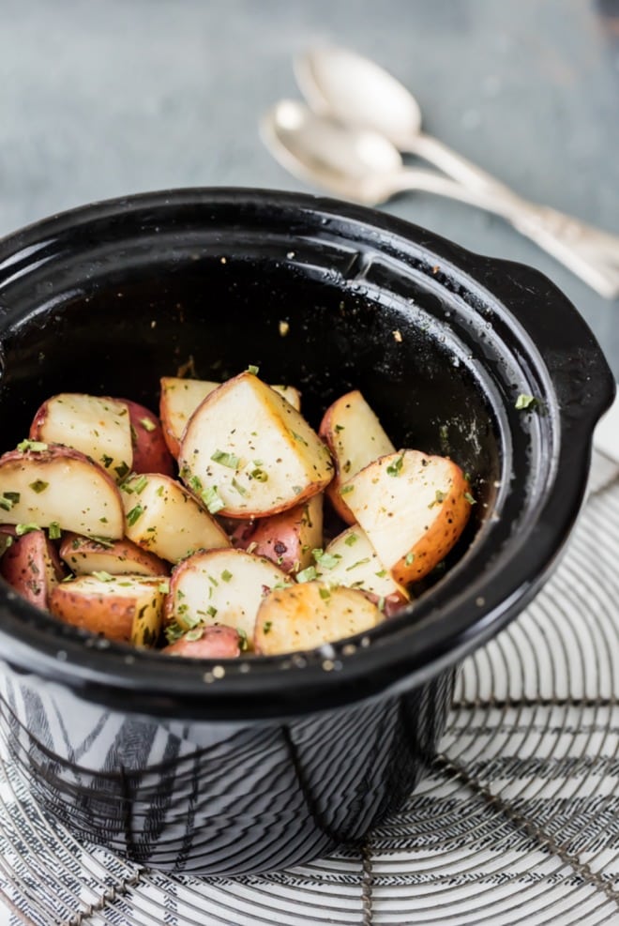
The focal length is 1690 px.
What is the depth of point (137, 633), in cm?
41.0
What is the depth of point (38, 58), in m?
0.833
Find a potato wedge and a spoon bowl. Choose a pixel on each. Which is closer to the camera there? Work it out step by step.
Potato wedge: at (251, 452), depth ≈ 44.5 cm
Spoon bowl: at (358, 94), depth ≈ 77.2 cm
Compare the depths: 44.5 < 77.2
Closer to the camera: potato wedge
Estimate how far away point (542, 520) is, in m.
0.392
